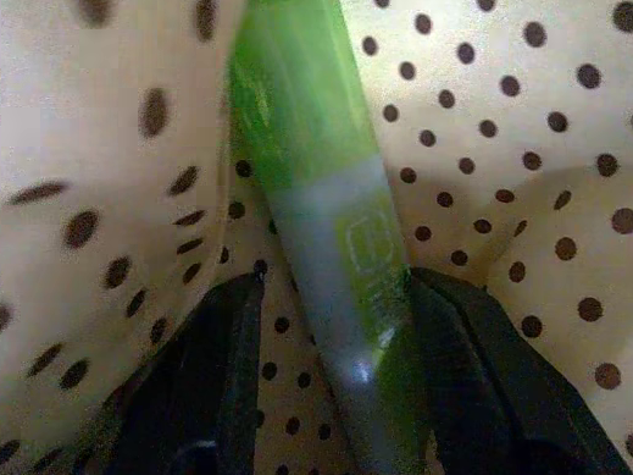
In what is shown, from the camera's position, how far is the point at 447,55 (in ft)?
0.307

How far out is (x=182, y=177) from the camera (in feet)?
0.208

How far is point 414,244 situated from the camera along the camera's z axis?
0.111 m

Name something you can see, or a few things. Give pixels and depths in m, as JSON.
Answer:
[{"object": "bright green marker", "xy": [314, 197], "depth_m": 0.090}]

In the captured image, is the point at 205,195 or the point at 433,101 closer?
the point at 205,195

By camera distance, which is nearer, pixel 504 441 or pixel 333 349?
pixel 504 441

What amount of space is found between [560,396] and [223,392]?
0.151 ft

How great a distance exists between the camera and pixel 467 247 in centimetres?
10.6

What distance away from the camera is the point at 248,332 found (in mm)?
77

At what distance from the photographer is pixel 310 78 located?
0.272 ft

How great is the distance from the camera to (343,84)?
8.6 centimetres

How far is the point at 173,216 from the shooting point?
6.7 cm

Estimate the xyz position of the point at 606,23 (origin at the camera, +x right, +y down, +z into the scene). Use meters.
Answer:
(0.049, -0.036, 0.082)

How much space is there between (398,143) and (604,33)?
4.1 centimetres

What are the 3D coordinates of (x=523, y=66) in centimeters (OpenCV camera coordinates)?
(3.8, -3.2, 9.0)

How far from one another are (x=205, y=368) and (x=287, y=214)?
0.035m

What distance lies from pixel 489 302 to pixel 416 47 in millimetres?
51
